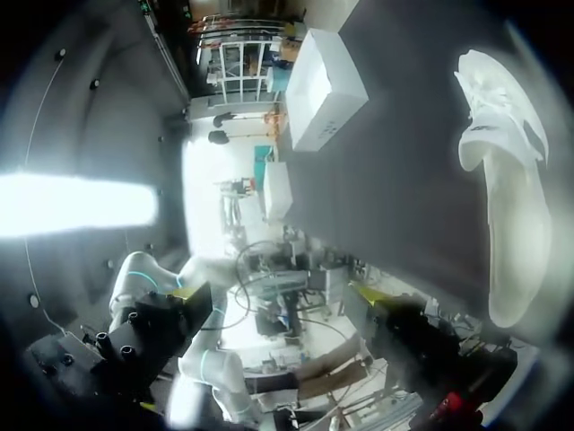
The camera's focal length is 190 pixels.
From the lens, pixel (127, 171) is about 2.61 metres away.
The distance from the camera to pixel (297, 276) comes out to 2.20 metres.
The straight-line distance between pixel (238, 144) and pixel (297, 276) is 3.66 metres.
Looking through the camera, pixel (204, 152) is about 4.40 metres away.
Looking at pixel (258, 98) and pixel (336, 57), the one further back is pixel (258, 98).
Pixel (204, 152) lies at a distance from pixel (127, 171) of about 2.16 metres.
From pixel (258, 98) to pixel (244, 61) it is 1.47 metres.
The camera is separated from pixel (244, 61) by 2.81 metres.
